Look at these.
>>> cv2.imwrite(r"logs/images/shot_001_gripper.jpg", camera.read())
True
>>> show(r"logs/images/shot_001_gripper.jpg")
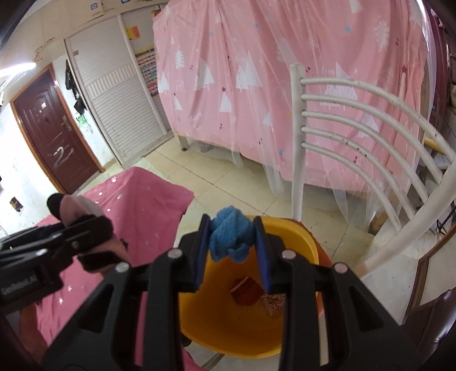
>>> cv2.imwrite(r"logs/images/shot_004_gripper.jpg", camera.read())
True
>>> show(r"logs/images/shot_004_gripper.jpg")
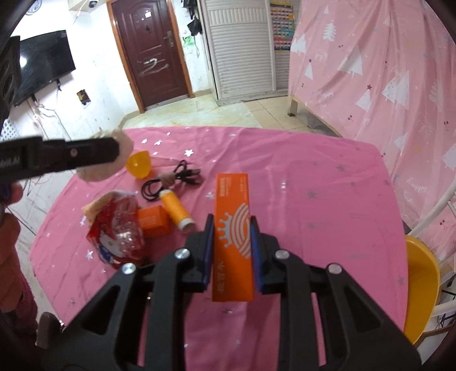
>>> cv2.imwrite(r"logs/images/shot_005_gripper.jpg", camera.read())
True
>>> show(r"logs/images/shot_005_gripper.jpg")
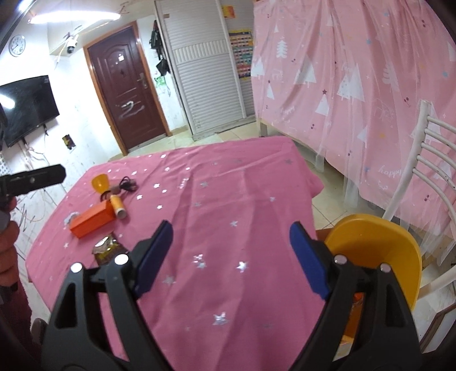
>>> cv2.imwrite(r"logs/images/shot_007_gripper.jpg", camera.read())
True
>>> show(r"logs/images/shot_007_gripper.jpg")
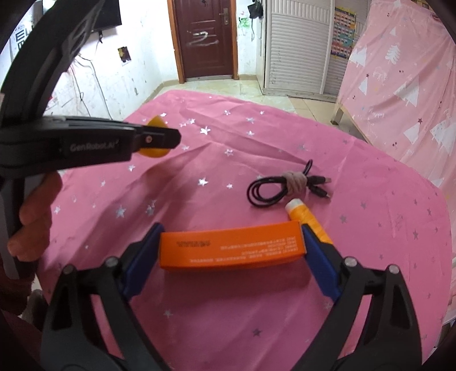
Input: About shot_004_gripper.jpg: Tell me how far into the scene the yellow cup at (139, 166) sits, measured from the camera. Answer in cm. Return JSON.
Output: {"answer_cm": 21.8}
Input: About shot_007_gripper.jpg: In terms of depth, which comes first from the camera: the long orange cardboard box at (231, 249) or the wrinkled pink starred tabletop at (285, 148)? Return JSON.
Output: {"answer": "long orange cardboard box"}
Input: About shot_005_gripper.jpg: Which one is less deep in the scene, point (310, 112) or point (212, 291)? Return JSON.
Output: {"answer": "point (212, 291)"}
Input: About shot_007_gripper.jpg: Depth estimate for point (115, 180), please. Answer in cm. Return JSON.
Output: {"answer_cm": 16.8}
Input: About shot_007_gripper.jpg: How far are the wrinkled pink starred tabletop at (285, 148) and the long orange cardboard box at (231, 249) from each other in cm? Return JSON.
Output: {"answer_cm": 13.2}
